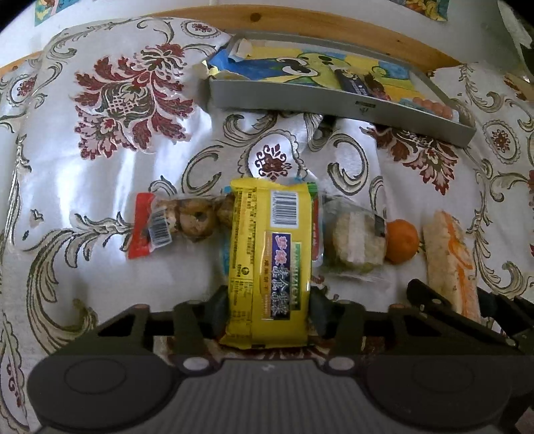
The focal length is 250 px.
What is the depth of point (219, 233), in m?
0.17
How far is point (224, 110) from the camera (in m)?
0.25
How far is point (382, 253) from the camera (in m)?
0.18
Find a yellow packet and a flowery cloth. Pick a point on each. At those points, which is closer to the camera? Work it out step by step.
Yellow packet: at (269, 273), depth ≈ 14.5 cm
Flowery cloth: at (108, 118), depth ≈ 18.7 cm
Comparison: 14.5 < 18.7
Closer to the camera: yellow packet
